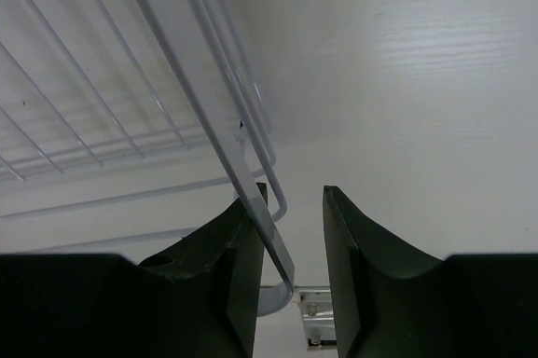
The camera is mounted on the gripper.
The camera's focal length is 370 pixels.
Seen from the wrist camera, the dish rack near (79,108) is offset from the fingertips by 13.1 cm left.
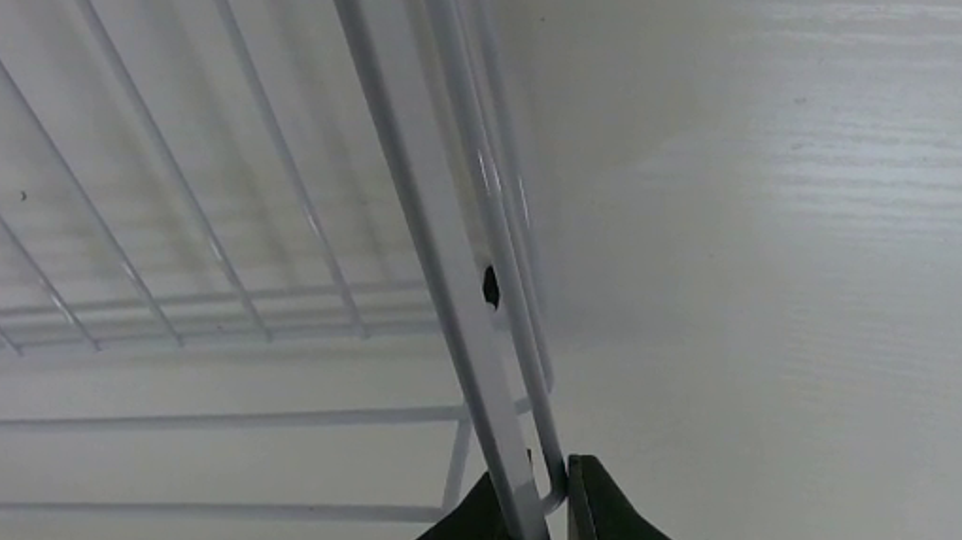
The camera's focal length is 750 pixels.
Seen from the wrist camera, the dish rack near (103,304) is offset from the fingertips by 14.3 cm left.
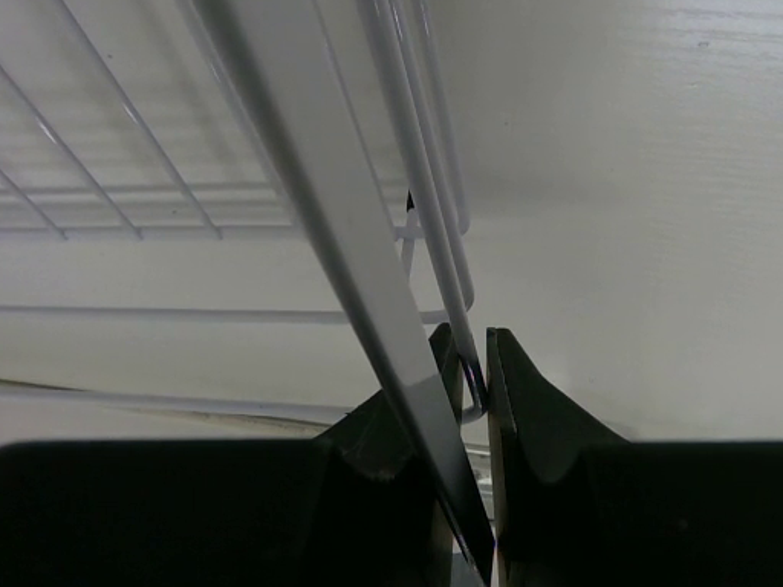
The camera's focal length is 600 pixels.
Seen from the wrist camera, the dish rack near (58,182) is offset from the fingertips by 14.8 cm left.
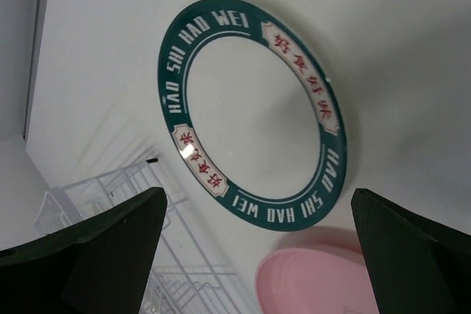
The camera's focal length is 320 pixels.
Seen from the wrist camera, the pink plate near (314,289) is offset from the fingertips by 5.1 cm right.
